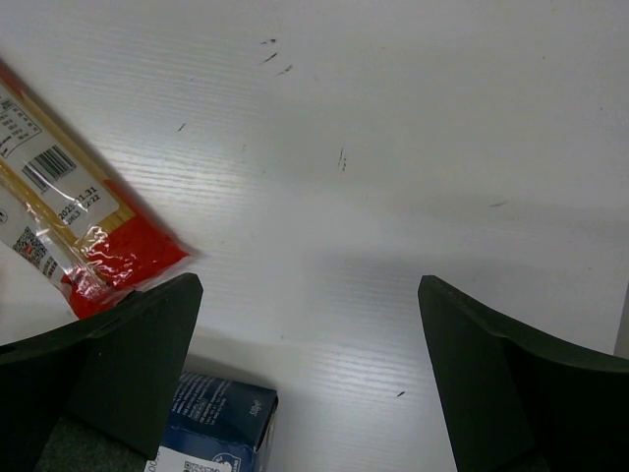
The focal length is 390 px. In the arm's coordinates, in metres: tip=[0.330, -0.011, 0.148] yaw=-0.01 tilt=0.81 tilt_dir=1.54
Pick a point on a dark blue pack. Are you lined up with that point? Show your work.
Dark blue pack: pixel (219, 430)
Spot straight below the gripper: (312, 248)
Error right in the image ≈ -0.054 m
Error up in the image ≈ -0.103 m
Image right, in the arm's axes = (cos(yaw), sin(yaw)) = (cos(-0.01), sin(-0.01)) = (1.000, -0.010)
Image up, in the arm's axes = (-sin(yaw), cos(yaw)) = (0.010, 1.000)
Move = error right × image right + error up × image up = -0.054 × (1.000, -0.010) + (-0.103) × (0.010, 1.000) = (-0.055, -0.102) m
New position = tip + move = (0.330, -0.011) + (-0.055, -0.102) = (0.275, -0.113) m
Length of the move = √((-0.055)² + (-0.102)²) = 0.116 m
Lined up (within 0.02 m)? 0.116 ≥ 0.02, so no
